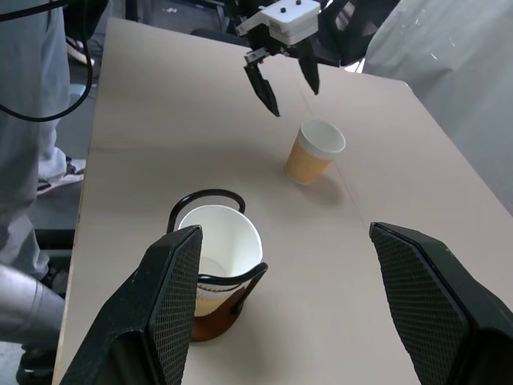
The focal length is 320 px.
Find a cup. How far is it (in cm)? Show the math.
Position in the image: (319, 140)
Edge pixels: (288, 176), (332, 125)
Span in the image = √((332 - 288)² + (176 - 125)²) = 67 px
True span ≈ 9.9 cm
Distance from the camera = focal length × true span / span in the image = 320 × 9.9 / 67 = 47.3 cm
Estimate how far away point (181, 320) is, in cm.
7.9
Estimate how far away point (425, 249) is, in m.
0.08
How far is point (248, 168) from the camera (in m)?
0.46
